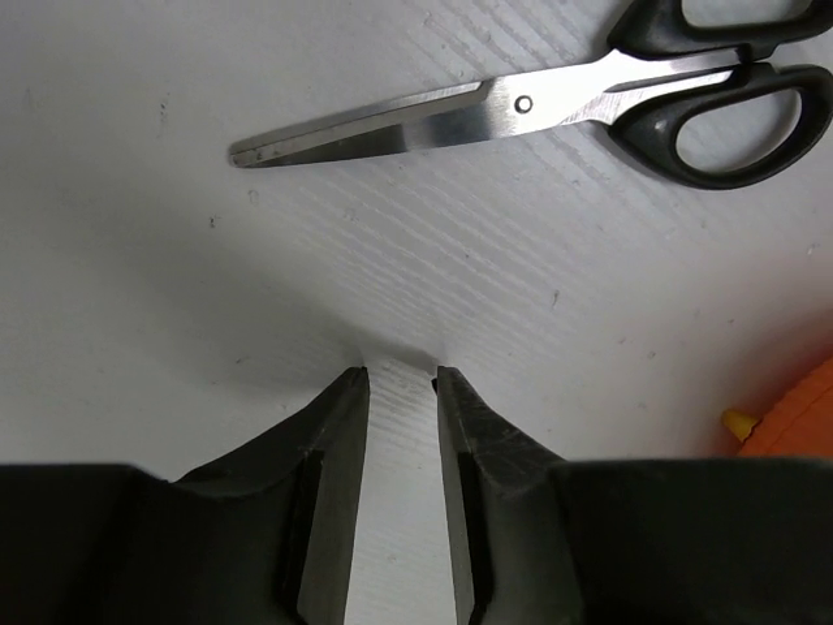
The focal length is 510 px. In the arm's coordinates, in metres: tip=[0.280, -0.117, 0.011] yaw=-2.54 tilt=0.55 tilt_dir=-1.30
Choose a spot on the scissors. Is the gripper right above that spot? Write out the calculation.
Scissors: pixel (669, 70)
Where the gripper would land: (398, 369)
Gap right in the image ≈ 0.070 m
Gap up in the image ≈ 0.081 m
Image right, in the arm's axes = (cos(yaw), sin(yaw)) = (cos(-2.54), sin(-2.54)) = (-0.824, -0.566)
Image up, in the arm's axes = (-sin(yaw), cos(yaw)) = (0.566, -0.824)
Move = gap right × image right + gap up × image up = 0.070 × (-0.824, -0.566) + 0.081 × (0.566, -0.824) = (-0.012, -0.106) m
New position = tip + move = (0.280, -0.117) + (-0.012, -0.106) = (0.268, -0.223) m
Distance to move = √((-0.012)² + (-0.106)²) = 0.107 m
Lined up (within 0.02 m)? 0.107 ≥ 0.02, so no
